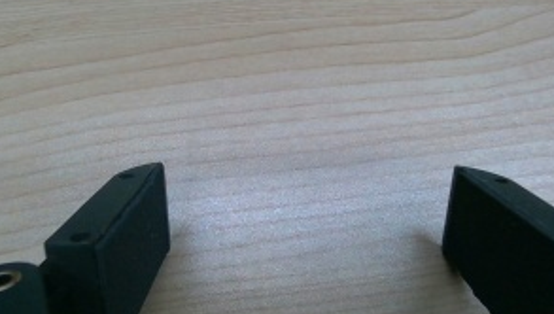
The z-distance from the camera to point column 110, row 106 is 5 in.
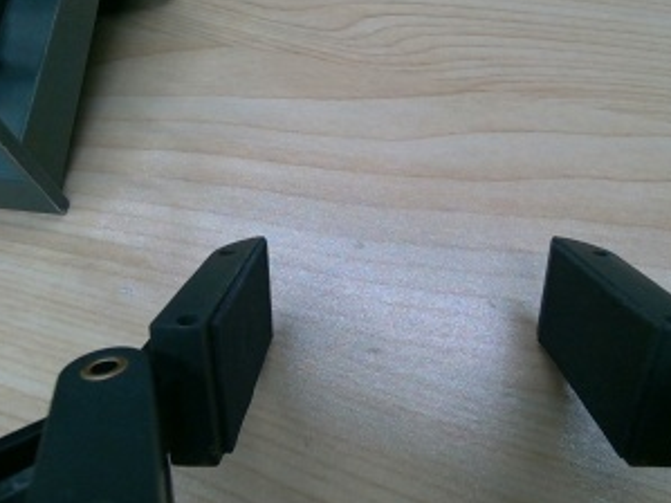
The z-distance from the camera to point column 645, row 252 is 4 in.
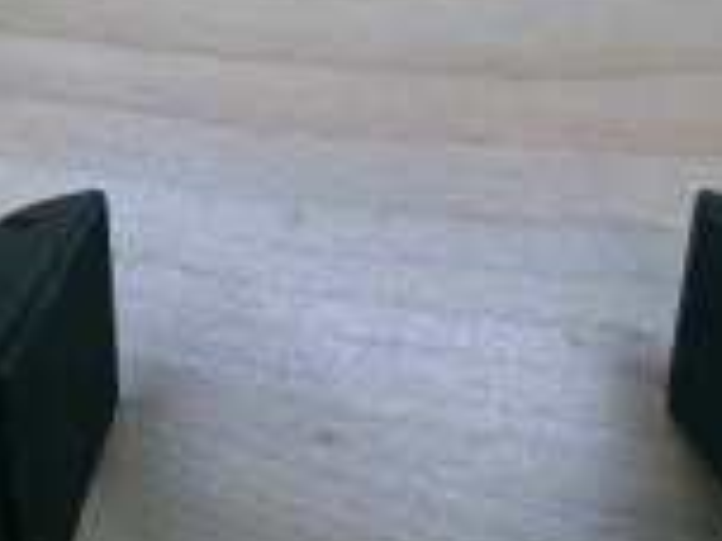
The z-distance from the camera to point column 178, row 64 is 5 in.
